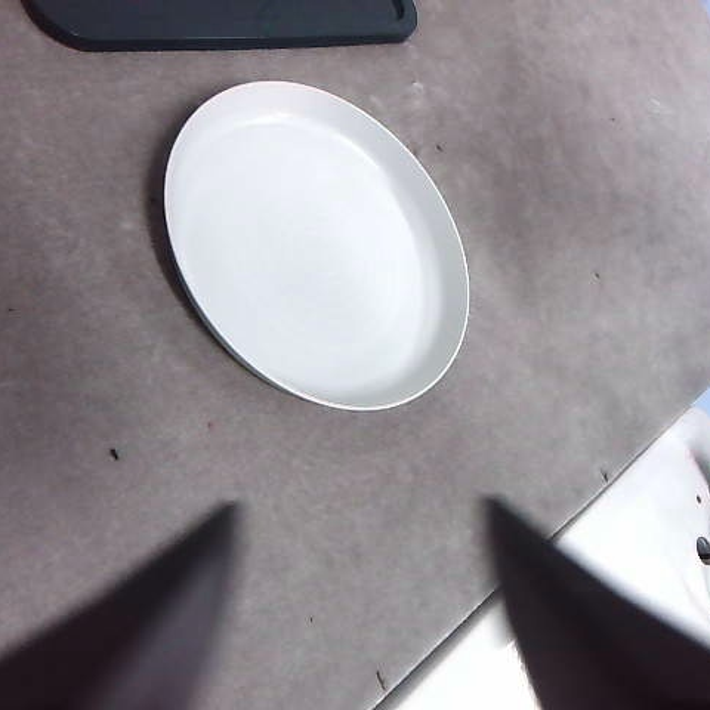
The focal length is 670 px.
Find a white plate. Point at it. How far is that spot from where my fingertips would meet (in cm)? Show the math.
Where the fingertips would meet: at (368, 517), depth ≈ 12.3 cm
White plate: at (315, 244), depth ≈ 36.5 cm
Ahead = object depth − fingertip depth = 36.5 − 12.3 = 24.2 cm
Right of the fingertips ≈ -2.7 cm
Down from the fingertips ≈ -9.0 cm
Distance = √(ahead² + right² + down²) = √(24.2² + (-2.7)² + (-9.0)²) = 26.0 cm
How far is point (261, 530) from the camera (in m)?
0.30
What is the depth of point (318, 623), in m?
0.30
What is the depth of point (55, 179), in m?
0.30
